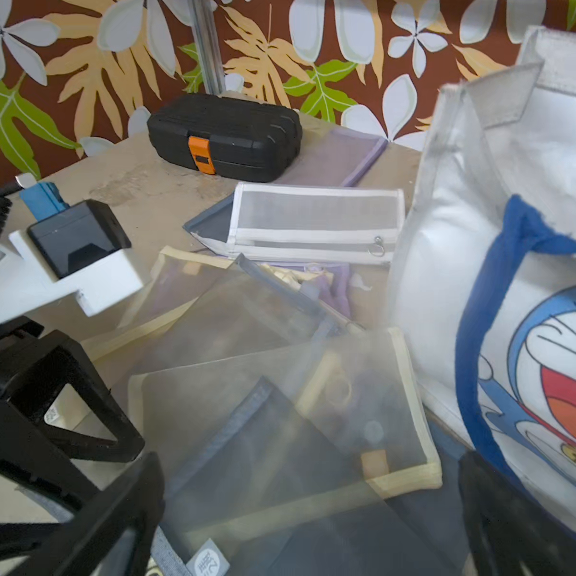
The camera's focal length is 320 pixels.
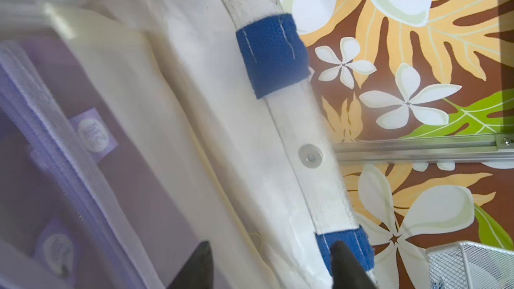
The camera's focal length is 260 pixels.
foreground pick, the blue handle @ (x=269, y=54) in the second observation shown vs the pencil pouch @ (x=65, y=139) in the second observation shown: pencil pouch
